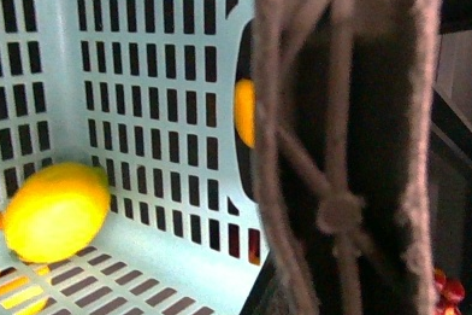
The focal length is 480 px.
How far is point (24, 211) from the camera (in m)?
0.294
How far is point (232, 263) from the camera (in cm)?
30.0
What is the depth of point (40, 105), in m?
0.321
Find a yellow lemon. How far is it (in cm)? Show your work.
Pixel: (57, 211)
Edges: (21, 257), (93, 166)
Apparent size = sqrt((93 - 21)**2 + (257 - 166)**2) = 116 px
Actual size ~ 7.2 cm
Depth = focal length * actual size / apparent size = 480 * 7.2 / 116 = 29.8 cm
